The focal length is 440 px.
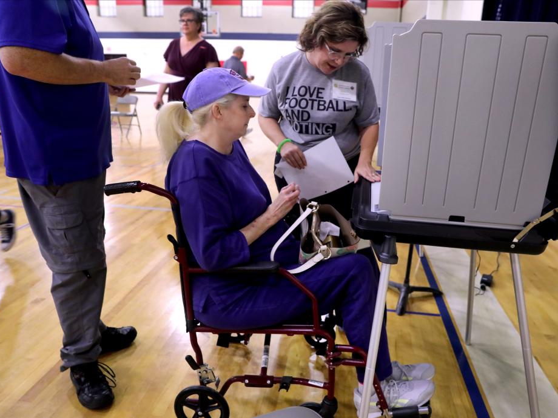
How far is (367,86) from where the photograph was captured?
173cm

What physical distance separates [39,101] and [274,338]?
4.31 feet

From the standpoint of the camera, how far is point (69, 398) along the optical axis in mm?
1574

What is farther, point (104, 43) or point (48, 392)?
point (104, 43)

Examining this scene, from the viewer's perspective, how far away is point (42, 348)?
1835 mm

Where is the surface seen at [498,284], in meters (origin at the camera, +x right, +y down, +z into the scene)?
(1.22, 0.42, 2.43)

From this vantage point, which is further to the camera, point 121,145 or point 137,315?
point 121,145

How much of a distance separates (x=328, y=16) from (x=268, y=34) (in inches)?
513

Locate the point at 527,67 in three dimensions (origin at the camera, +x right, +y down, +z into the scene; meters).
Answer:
(0.50, -0.28, 0.88)

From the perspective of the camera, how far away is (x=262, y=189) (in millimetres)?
1527

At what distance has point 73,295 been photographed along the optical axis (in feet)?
4.91

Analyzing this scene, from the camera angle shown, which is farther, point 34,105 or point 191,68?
point 191,68

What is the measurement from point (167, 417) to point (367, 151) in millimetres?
1213

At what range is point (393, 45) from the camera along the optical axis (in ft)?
2.93

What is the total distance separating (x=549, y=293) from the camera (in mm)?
2330

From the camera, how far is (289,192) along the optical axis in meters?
1.32

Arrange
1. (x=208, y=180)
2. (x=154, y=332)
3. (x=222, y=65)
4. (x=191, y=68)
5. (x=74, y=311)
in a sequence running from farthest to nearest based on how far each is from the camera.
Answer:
1. (x=222, y=65)
2. (x=191, y=68)
3. (x=154, y=332)
4. (x=74, y=311)
5. (x=208, y=180)

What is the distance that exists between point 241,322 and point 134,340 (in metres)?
0.89

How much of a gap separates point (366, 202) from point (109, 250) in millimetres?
2104

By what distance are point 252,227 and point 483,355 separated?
4.06 ft

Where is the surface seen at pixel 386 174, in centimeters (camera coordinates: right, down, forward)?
(24, -8, 100)

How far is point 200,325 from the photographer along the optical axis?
1.31 m

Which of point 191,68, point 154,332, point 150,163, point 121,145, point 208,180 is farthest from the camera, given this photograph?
point 121,145
